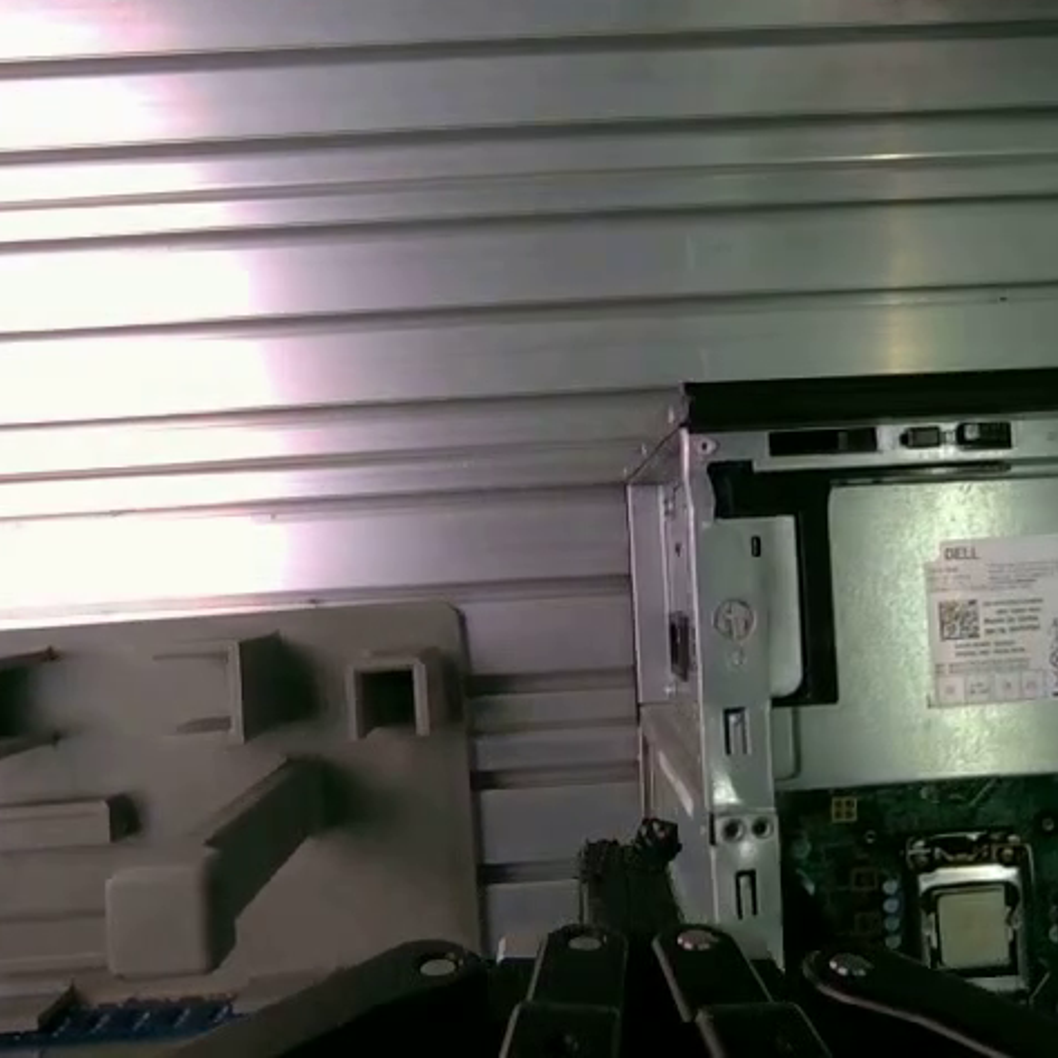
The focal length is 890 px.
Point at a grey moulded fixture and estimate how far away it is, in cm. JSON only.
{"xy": [148, 882], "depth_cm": 22.9}
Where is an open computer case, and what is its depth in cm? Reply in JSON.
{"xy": [716, 658], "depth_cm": 20.9}
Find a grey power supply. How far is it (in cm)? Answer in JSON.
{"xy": [873, 701], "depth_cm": 22.3}
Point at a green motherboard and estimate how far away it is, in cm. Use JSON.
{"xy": [839, 882], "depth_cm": 36.0}
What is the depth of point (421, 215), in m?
0.382
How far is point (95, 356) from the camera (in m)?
0.378
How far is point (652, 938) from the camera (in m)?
0.132
